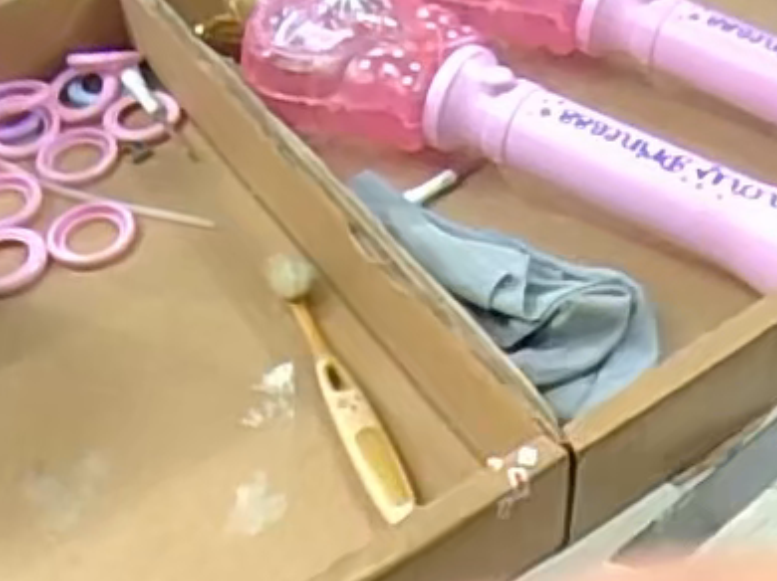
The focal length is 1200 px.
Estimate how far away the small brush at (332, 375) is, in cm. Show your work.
Opposite edges: (276, 255), (404, 519)
Physical size across the line of sight ~ 11.3 cm
Size in the image = sqrt((404 - 276)**2 + (519 - 255)**2) = 293 px
Distance from the camera = focal length * physical size / size in the image = 1200 * 11.3 / 293 = 46.3 cm
